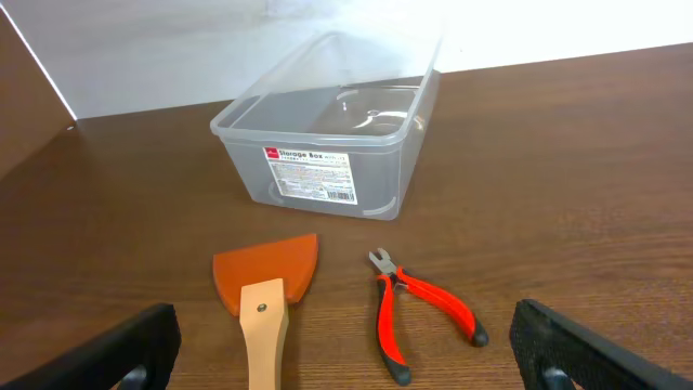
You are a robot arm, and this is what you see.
**Question:** Of the gripper's left or right sides in the wrist camera view, which one has the pale wooden handle? Format: JSON
**Answer:** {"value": "left"}

**Question:** Which side of the pale wooden handle do I put my fingers on to slide it closer to the gripper, right or left, in the camera view? Format: JSON
**Answer:** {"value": "left"}

